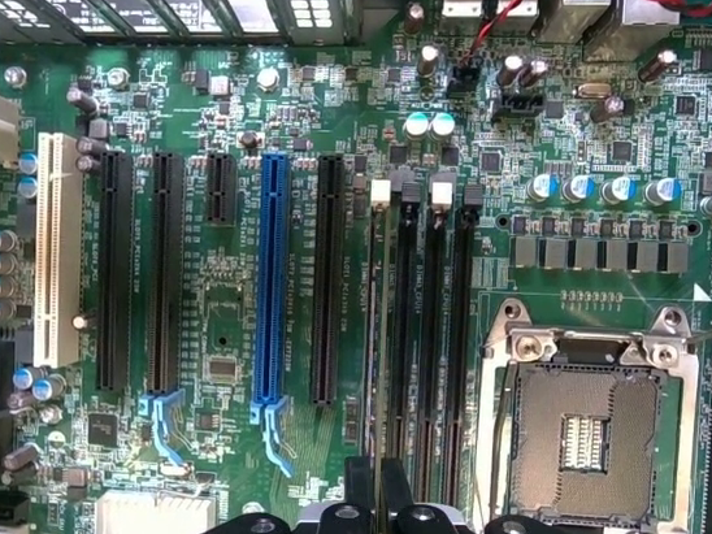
(1) If I'm looking through this camera, how far away is the surface at (406, 208) (cm)? Roughly is fine. Don't use digits.
Solution: Eighteen centimetres
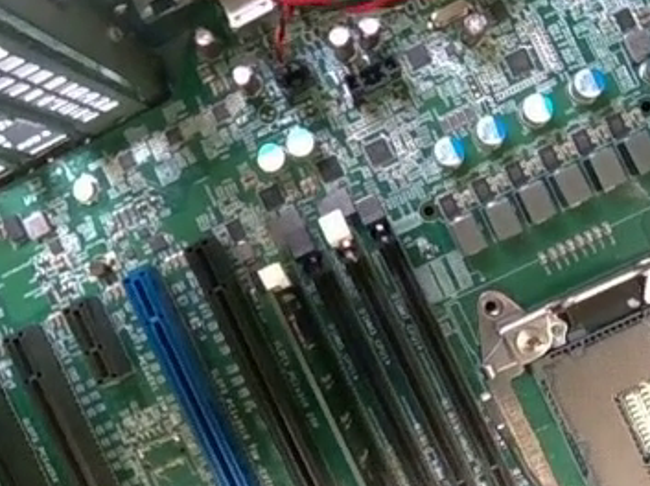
(2) If I'm looking through this camera, how far away is the surface at (538, 170) (cm)? Roughly is fine. Don't use digits.
Solution: Twenty centimetres
